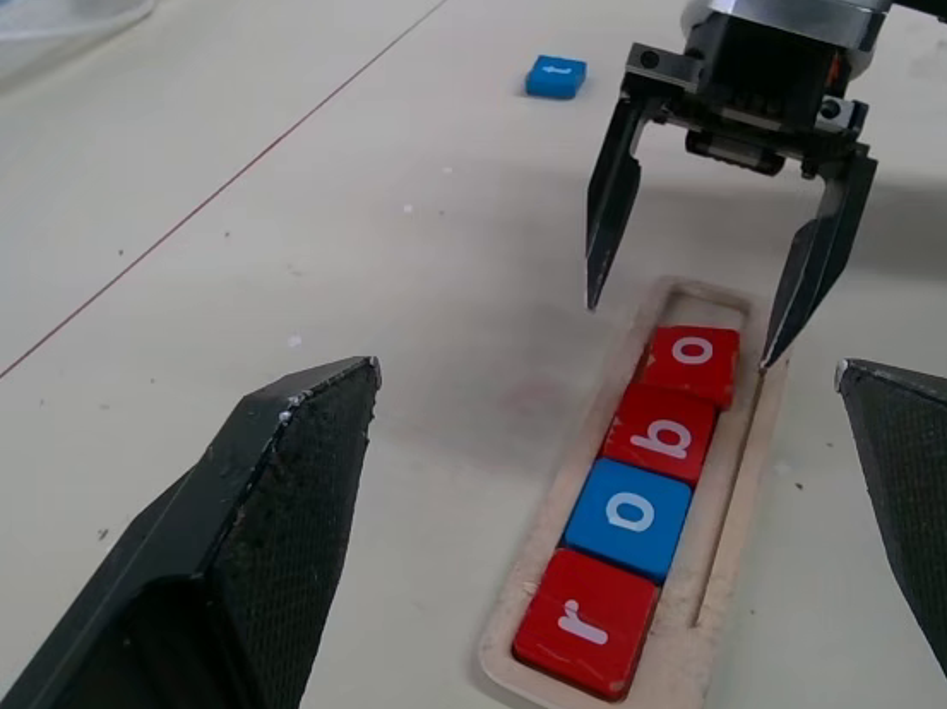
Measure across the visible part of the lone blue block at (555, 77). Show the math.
Physical size ~ 3.4 cm
Opposite edges: (527, 74), (585, 81)
Size in pixels = sqrt((585 - 527)**2 + (81 - 74)**2) = 58 px
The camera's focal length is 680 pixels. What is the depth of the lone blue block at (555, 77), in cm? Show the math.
Depth = focal length * physical size / size in pixels = 680 * 3.4 / 58 = 39.9 cm
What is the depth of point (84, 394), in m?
0.25
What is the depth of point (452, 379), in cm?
24.9
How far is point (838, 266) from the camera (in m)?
0.21
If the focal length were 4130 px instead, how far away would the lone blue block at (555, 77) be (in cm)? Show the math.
Depth = focal length * physical size / size in pixels = 4130 * 3.4 / 58 = 242.1 cm
